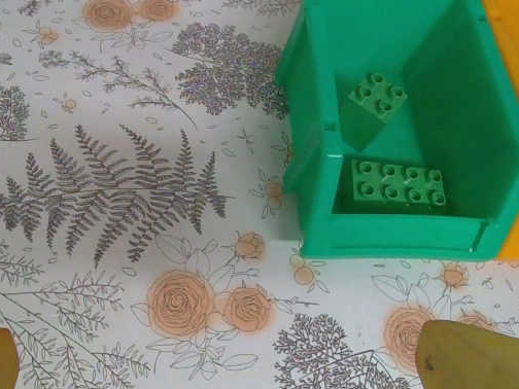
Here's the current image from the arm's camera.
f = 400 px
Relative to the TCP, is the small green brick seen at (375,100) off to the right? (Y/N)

Y

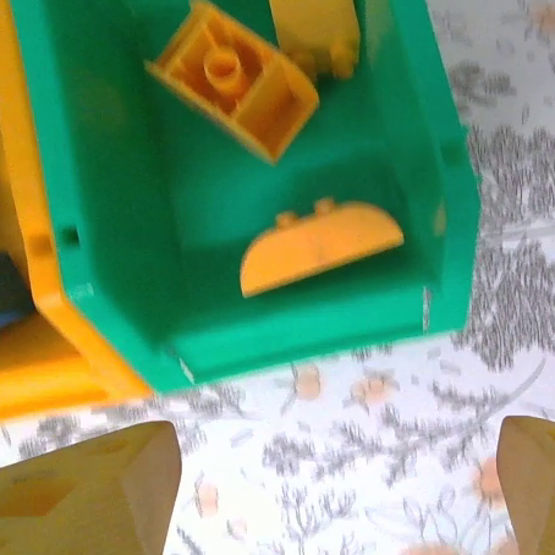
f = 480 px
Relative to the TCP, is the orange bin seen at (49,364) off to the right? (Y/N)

N

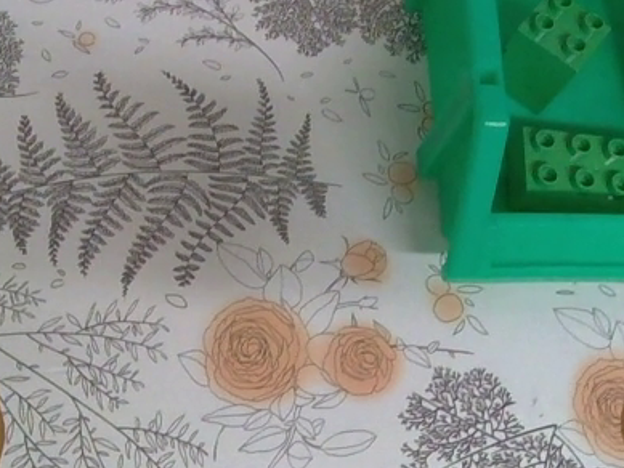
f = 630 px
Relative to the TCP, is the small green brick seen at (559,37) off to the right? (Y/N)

Y

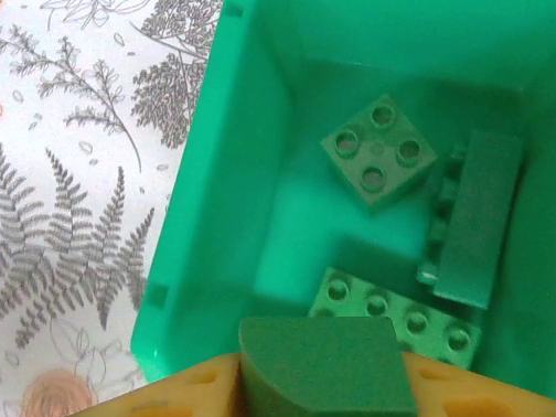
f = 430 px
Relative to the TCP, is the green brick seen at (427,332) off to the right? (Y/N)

Y

